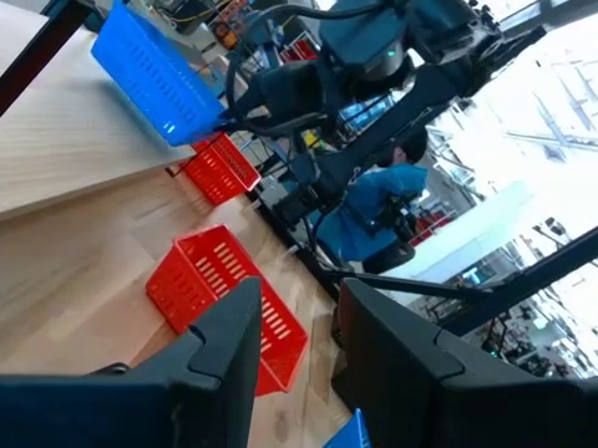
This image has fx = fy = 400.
Input: So how far away from us is the point at column 307, row 194 in this picture?
Output: 77.0 centimetres
Input: Checking: how far is the point at column 572, row 61 from the point at column 587, row 77?
Output: 15.9 centimetres
Input: Quick one: depth of the point at column 572, row 61?
Output: 305.7 centimetres
Input: At what distance from the camera does the point at column 535, row 310 appear?
Output: 341.6 centimetres
Input: Which is the far one, the point at column 587, row 77 or the point at column 126, row 79?
Output: the point at column 587, row 77
Input: which one closer to camera, the point at column 135, row 183 or the point at column 109, row 235?
Output: the point at column 109, row 235
Input: how far is the point at column 535, row 310 from the point at column 109, row 235 in real life
Output: 378.2 centimetres
Input: Measure the point at column 126, row 79 to the point at column 135, row 183, straight line.
Output: 11.2 centimetres
